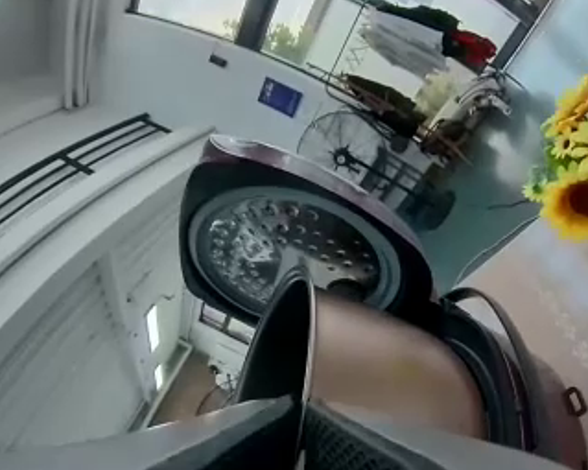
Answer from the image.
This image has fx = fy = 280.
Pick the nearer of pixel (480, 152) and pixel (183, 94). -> pixel (480, 152)
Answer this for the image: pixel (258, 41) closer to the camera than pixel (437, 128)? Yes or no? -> no
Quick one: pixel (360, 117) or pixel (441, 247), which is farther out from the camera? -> pixel (360, 117)
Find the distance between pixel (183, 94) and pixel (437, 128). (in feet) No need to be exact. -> 10
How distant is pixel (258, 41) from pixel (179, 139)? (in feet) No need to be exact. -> 5
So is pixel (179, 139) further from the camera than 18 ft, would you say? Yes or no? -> no
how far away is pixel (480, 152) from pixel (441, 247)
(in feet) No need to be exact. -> 3
